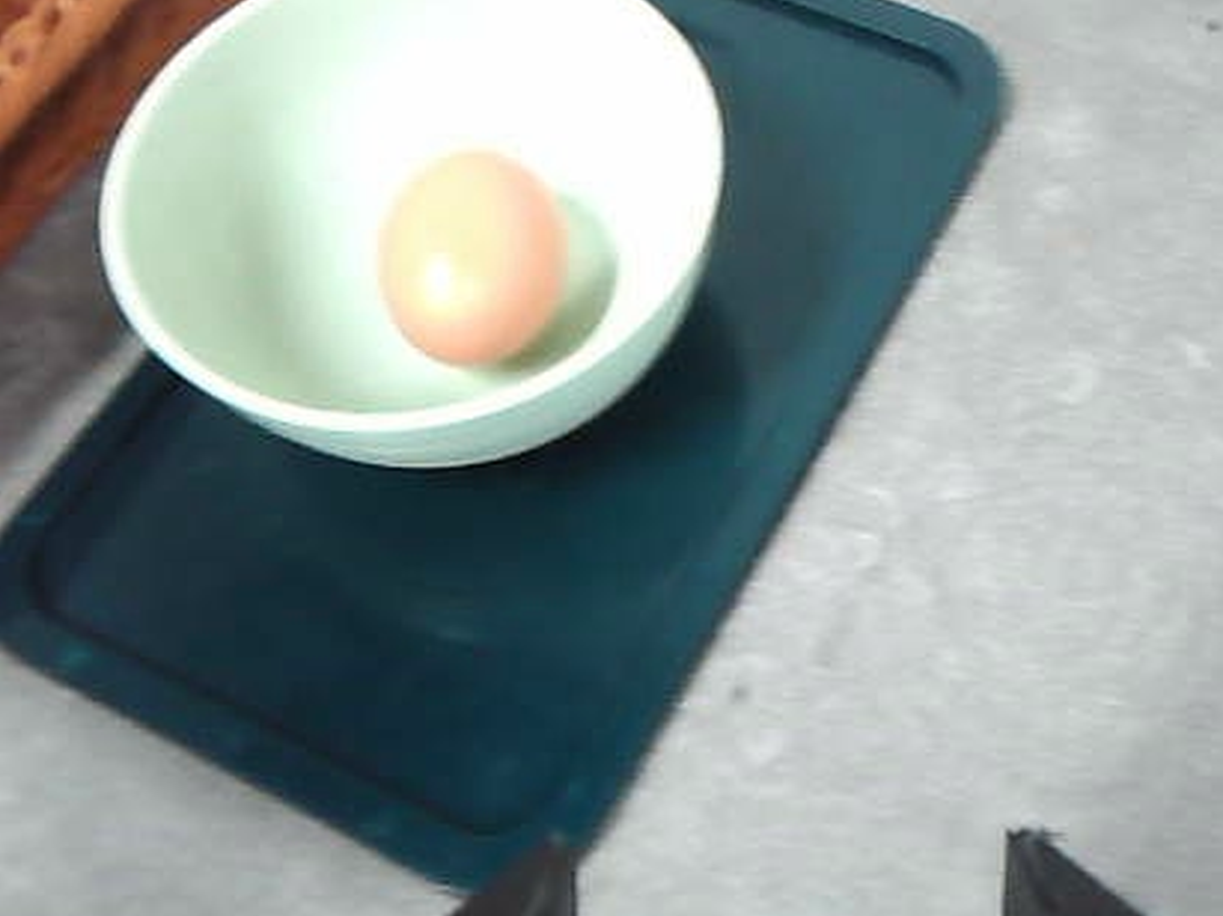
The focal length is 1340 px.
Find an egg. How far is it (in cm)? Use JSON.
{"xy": [471, 266], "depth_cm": 30.9}
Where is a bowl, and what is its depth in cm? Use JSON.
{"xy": [266, 153], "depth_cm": 32.0}
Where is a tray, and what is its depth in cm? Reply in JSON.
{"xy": [444, 658], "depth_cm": 31.1}
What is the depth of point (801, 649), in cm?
31.3
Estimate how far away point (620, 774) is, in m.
0.294
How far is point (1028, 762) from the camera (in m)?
0.300
